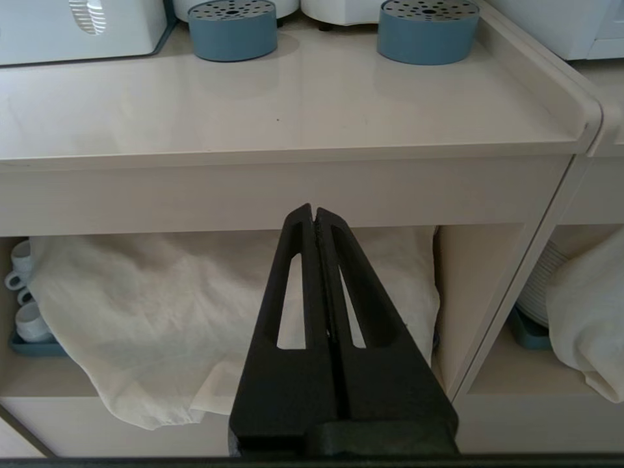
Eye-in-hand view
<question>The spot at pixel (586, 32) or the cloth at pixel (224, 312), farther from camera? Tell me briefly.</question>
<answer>Looks like the cloth at pixel (224, 312).</answer>
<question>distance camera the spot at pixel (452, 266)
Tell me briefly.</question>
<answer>0.685m, roughly.</answer>
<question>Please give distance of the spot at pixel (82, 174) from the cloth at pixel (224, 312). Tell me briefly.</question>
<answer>Roughly 0.355m.</answer>
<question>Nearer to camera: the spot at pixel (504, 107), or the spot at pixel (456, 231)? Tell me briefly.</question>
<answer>That's the spot at pixel (504, 107).</answer>
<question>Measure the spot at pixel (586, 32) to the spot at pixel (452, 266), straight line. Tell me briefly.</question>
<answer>About 0.347m.</answer>
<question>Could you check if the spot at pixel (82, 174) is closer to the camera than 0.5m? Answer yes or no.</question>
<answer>yes</answer>
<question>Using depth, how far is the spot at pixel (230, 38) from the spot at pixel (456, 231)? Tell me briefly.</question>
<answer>Around 0.425m, point to point.</answer>
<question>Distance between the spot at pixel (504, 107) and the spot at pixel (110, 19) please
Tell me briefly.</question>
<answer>The distance is about 0.484m.</answer>
